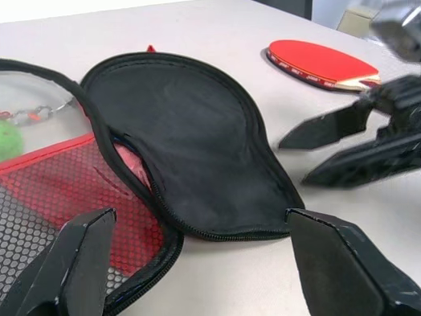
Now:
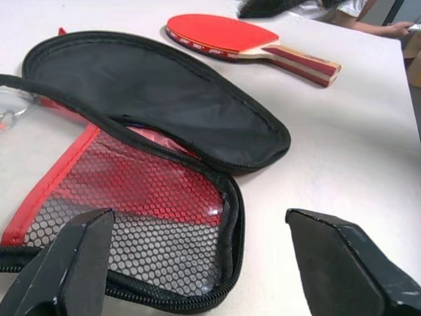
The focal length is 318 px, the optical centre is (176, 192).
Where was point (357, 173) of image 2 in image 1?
out of view
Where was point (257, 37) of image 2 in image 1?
[358, 69]
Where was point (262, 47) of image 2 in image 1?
[360, 80]
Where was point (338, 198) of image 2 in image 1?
[420, 236]
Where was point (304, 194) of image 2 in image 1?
[385, 225]
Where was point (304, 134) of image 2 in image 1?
hidden
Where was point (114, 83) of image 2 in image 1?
[218, 94]
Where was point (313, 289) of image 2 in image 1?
on the gripper
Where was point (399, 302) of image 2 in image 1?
on the gripper
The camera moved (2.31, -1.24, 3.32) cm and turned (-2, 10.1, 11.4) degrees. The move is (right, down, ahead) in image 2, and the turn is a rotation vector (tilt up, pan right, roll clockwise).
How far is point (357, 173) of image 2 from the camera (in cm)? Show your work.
In image 1: out of view, so can't triangulate
Estimated depth ≈ 26.6 cm
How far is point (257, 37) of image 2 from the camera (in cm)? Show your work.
In image 1: (358, 69)
Lens distortion: small
Without the rotation = (358, 69) rotated by (2, -10.1, -11.4) degrees = (266, 39)
Shift in x = 266 − 257 = 9 px, too small to triangulate
Estimated depth ≈ 46.4 cm
